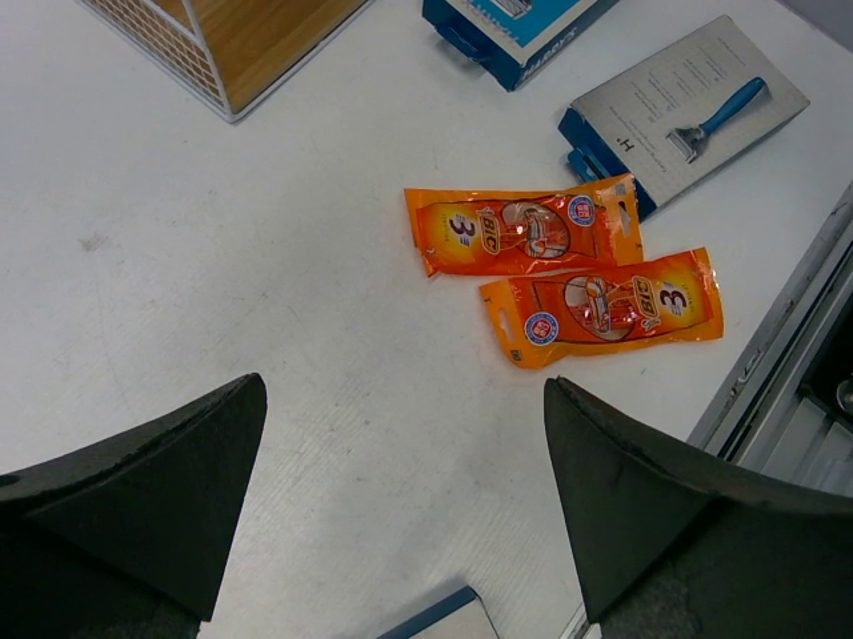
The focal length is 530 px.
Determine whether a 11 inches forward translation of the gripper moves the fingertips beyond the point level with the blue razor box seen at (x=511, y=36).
no
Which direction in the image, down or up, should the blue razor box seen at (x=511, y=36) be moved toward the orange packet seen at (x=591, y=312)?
down
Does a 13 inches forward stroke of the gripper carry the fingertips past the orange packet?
yes
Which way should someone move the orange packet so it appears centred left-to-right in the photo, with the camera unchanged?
left
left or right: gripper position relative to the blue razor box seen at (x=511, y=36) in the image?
left
